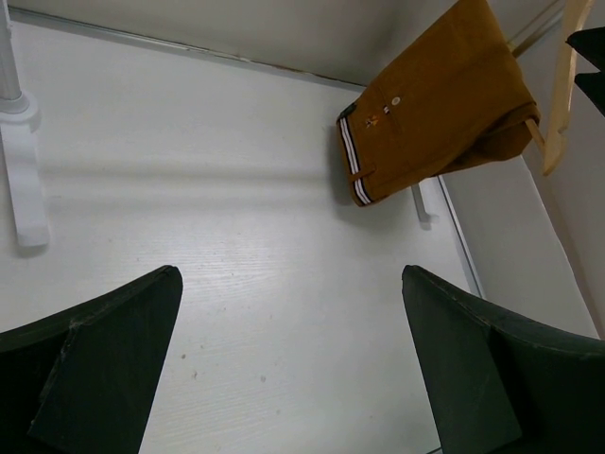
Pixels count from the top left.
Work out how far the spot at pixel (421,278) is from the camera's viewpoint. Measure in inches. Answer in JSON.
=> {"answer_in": 5.1}
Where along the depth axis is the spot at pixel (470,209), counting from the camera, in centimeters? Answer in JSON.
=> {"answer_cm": 83.1}
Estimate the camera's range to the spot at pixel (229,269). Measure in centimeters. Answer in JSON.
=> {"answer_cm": 52.6}
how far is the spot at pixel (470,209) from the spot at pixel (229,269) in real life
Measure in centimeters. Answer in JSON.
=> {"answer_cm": 57.9}
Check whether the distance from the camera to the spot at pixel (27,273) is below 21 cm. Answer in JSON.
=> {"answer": false}
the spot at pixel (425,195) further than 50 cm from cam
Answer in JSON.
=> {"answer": true}
